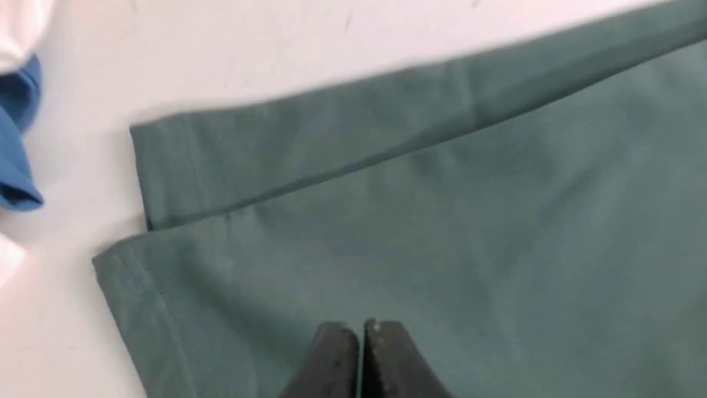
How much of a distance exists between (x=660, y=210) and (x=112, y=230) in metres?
0.21

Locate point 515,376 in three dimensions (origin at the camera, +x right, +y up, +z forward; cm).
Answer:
(6.0, -6.6, 25.9)

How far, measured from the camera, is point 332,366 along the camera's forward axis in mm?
97

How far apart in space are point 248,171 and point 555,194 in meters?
0.12

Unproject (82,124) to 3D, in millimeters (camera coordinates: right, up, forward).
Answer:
(-107, 30, 275)

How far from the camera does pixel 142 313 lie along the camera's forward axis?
0.27 m

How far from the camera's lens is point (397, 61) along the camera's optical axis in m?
0.27

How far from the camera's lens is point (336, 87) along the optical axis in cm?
27.0

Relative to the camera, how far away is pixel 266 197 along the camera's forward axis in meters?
0.27

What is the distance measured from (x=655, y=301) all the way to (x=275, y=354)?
5.51 inches

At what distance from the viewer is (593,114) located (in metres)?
0.26

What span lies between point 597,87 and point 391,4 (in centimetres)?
8.4

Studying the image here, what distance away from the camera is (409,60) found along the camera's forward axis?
0.27 m

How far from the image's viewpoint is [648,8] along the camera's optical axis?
0.862 ft

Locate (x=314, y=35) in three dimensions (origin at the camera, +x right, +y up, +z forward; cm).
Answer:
(-1.5, 6.4, 27.2)

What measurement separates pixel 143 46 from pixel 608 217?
0.627 ft

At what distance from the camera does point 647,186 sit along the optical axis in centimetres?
26.0

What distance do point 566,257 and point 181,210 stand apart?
148 millimetres
